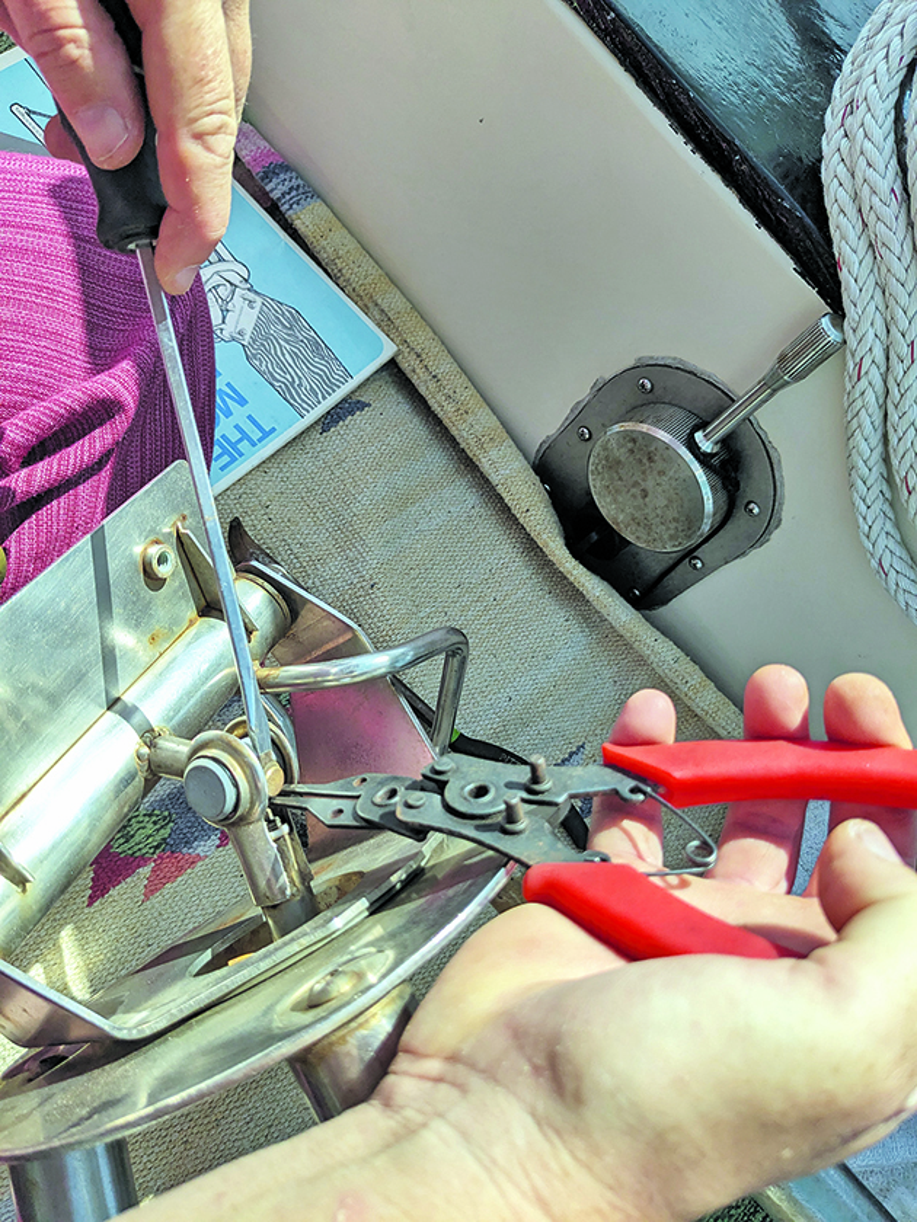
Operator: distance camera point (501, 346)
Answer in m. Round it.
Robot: 0.60
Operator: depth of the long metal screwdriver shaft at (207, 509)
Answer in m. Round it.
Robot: 0.43
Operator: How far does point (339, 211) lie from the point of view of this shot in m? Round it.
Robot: 0.63
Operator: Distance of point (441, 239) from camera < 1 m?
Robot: yes
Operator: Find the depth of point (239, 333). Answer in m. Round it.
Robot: 0.61
